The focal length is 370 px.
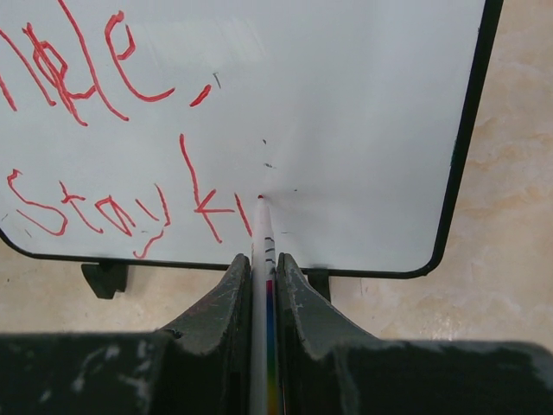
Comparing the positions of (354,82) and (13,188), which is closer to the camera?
(354,82)

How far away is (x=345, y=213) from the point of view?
0.664ft

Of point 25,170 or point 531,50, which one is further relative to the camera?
point 531,50

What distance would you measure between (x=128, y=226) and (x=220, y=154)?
9.1 centimetres

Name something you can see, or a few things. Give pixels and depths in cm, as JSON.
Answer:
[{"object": "white marker", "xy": [263, 233], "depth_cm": 16.3}]

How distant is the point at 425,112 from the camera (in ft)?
0.525

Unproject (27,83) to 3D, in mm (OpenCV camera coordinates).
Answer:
(-123, -61, 184)

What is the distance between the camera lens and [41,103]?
0.190 meters

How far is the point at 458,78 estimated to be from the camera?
5.85 inches

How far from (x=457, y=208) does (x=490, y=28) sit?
0.145 m

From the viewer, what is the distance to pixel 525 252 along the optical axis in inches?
9.46

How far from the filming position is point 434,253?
0.693 ft

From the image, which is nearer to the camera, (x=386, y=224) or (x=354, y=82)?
(x=354, y=82)

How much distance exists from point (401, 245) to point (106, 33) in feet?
0.591

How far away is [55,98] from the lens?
187 mm

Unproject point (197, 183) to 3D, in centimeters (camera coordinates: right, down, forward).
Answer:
(-4.4, -1.3, 20.7)

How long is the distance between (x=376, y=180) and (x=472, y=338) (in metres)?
0.131

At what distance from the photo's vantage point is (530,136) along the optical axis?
259 mm
